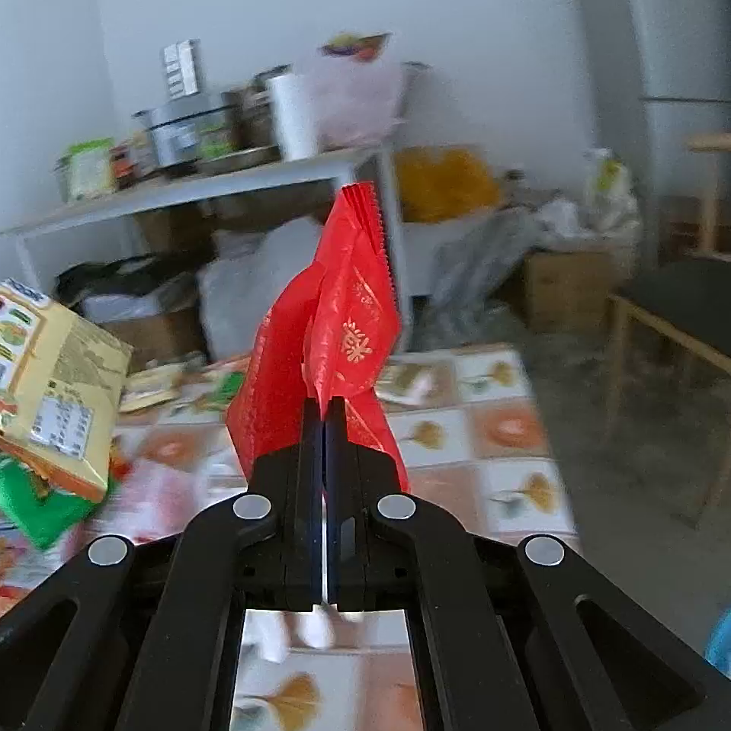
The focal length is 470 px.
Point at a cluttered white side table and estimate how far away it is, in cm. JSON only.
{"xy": [195, 188], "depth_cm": 102.9}
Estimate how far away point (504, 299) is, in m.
1.52
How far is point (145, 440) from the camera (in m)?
0.55
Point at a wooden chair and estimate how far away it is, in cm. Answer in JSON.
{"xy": [729, 318], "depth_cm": 62.0}
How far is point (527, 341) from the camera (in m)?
1.32
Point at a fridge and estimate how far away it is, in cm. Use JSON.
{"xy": [668, 51], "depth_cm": 111.1}
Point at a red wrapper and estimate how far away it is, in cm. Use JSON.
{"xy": [340, 333], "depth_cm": 11.9}
